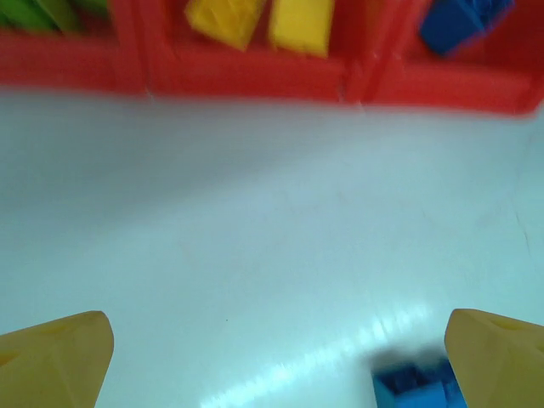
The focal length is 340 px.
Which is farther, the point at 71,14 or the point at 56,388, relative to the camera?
the point at 71,14

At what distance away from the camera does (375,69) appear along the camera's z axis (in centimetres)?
18.6

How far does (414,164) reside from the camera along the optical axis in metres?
0.234

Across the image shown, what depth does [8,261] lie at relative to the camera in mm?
187

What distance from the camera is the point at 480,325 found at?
7.9 centimetres

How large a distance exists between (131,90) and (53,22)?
0.050 meters

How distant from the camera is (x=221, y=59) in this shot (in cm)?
16.6

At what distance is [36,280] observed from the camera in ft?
0.621

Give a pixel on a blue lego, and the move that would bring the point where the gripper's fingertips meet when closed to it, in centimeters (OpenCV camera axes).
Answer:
(416,387), offset (8.7, 7.8, 11.0)

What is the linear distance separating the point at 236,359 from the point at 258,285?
0.048 meters

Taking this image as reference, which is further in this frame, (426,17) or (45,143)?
(426,17)

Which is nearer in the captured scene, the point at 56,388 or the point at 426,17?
the point at 56,388

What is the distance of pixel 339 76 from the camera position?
186mm

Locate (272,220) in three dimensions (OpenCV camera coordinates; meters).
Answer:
(0.000, 0.011, 0.215)

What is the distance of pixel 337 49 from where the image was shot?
192 millimetres

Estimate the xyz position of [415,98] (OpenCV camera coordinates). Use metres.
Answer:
(0.086, -0.064, 0.201)

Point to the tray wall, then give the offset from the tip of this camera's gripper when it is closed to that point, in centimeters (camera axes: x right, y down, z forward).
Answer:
[255,81], offset (-1.1, -10.0, 8.3)

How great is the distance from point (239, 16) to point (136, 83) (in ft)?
0.228

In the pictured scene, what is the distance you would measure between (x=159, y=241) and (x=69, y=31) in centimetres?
12.3
